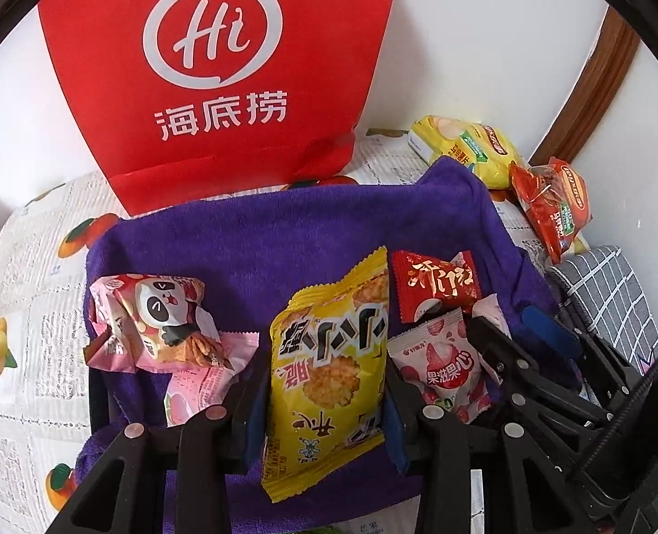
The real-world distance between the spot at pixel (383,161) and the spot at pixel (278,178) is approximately 0.13 meters.
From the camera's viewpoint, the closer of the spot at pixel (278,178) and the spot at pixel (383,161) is the spot at pixel (278,178).
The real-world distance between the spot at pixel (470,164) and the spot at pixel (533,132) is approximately 0.33 meters.
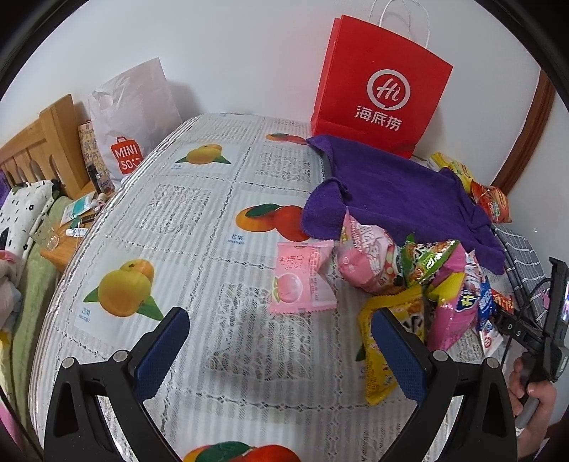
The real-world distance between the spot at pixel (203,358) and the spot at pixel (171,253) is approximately 0.11 meters.
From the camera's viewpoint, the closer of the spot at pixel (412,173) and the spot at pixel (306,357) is the spot at pixel (306,357).
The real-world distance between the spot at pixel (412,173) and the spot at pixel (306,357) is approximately 0.39 meters.
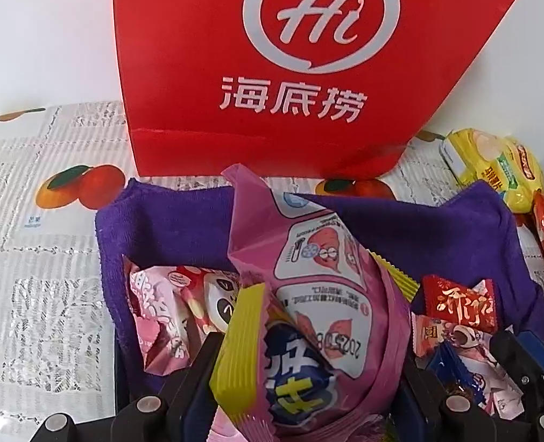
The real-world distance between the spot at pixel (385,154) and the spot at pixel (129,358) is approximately 0.24 meters.
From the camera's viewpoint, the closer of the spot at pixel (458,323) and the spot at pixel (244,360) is the spot at pixel (244,360).
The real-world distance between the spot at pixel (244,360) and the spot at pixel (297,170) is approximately 0.21 meters.
